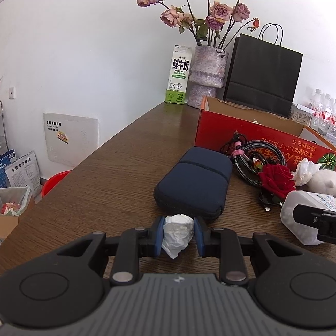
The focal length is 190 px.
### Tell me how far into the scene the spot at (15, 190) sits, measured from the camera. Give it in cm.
74.5

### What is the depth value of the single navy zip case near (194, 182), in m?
0.199

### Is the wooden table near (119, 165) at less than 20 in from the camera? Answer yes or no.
Yes.

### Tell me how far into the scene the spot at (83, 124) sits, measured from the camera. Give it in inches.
37.0

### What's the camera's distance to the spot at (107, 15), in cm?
65.8

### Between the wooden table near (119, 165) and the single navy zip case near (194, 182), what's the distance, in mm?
115

